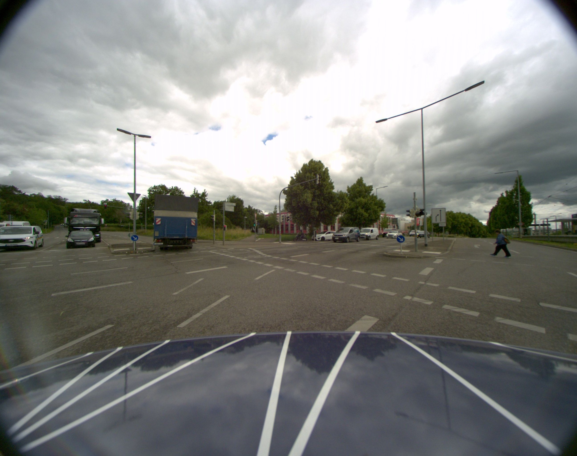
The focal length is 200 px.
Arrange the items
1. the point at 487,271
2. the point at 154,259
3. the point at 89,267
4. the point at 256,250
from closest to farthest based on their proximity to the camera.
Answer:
the point at 487,271, the point at 89,267, the point at 154,259, the point at 256,250

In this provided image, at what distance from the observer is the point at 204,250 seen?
1545cm

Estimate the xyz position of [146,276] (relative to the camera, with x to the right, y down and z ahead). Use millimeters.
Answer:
(-5188, 1664, 7335)

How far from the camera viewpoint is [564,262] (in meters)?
9.97

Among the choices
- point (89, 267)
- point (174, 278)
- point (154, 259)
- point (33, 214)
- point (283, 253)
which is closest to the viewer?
point (174, 278)

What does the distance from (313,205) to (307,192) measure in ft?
6.88

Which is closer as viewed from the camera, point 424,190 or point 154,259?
point 154,259

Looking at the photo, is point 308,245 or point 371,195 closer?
point 308,245

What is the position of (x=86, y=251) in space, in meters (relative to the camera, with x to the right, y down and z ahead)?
(-15.75, 1.60, 15.67)

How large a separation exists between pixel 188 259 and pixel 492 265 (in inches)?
578

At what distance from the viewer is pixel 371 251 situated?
14.9m

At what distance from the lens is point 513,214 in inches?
1340

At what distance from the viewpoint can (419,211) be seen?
1299 centimetres

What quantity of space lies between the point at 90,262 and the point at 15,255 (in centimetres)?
846

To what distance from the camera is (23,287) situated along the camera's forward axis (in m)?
6.02

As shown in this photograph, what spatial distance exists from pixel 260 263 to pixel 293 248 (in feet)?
24.3

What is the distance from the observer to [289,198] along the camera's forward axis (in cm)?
3024

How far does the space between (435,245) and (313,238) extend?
545 inches

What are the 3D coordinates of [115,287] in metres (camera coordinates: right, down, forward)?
(-5.11, 1.69, 5.94)

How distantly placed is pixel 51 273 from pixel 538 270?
19.2 meters

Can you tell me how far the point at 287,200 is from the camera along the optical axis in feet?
100

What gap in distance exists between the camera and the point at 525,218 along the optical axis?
33228 millimetres

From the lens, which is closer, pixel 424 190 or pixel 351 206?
pixel 424 190
